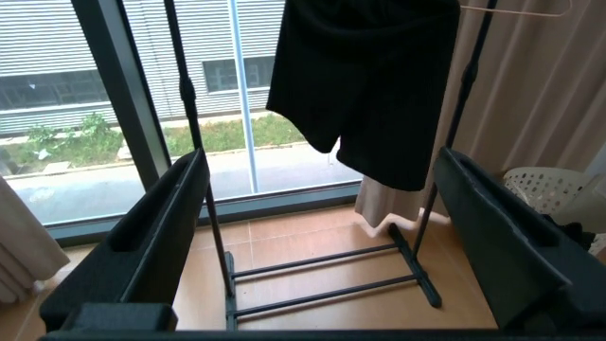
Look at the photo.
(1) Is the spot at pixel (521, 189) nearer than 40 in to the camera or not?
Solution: no
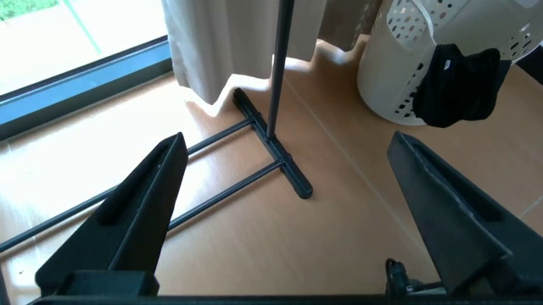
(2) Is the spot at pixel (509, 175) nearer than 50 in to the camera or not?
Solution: yes
